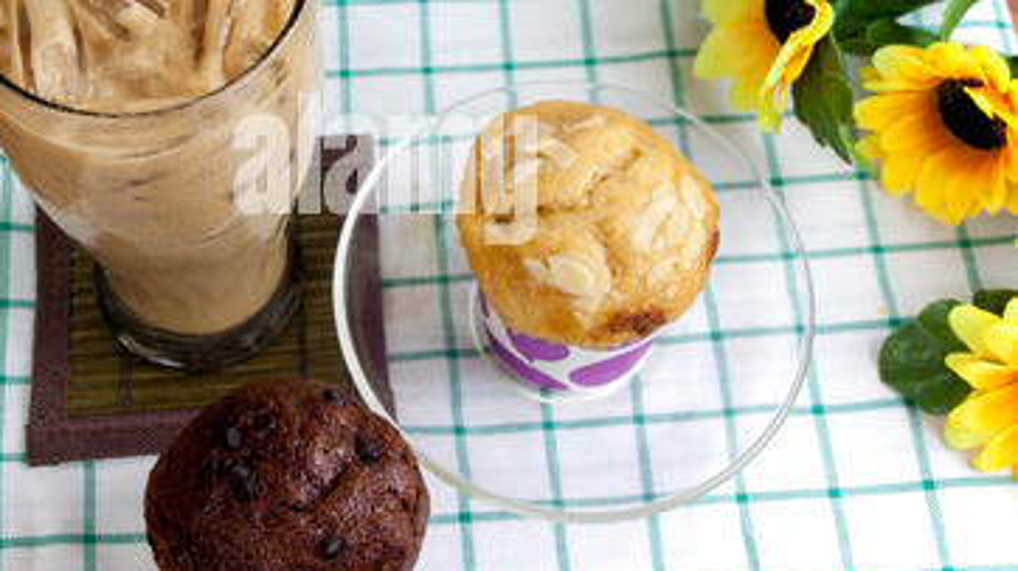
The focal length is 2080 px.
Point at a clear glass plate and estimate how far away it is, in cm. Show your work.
Pixel: (546, 431)
Edge pixels: (333, 291), (805, 375)
Span in the image = sqrt((805 - 333)^2 + (375 - 291)^2) = 479 px
Actual span ≈ 14.0 cm
Distance = focal length * actual span / span in the image = 2080 * 14.0 / 479 = 60.8 cm
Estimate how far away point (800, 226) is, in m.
0.63
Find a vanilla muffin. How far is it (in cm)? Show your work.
Pixel: (586, 223)
Edge pixels: (471, 153), (698, 291)
Span in the image = sqrt((698 - 471)^2 + (291 - 153)^2) = 266 px
Actual span ≈ 7.3 cm
Distance = focal length * actual span / span in the image = 2080 * 7.3 / 266 = 57.1 cm
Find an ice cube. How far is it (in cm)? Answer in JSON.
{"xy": [220, 7], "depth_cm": 51.7}
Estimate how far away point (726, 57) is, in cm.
62.2
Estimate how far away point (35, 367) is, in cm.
60.6
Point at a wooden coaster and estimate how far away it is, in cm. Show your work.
Pixel: (167, 398)
Edge pixels: (32, 403), (375, 257)
Span in the image = sqrt((375 - 32)^2 + (403 - 257)^2) = 373 px
Actual span ≈ 10.9 cm
Distance = focal length * actual span / span in the image = 2080 * 10.9 / 373 = 60.8 cm
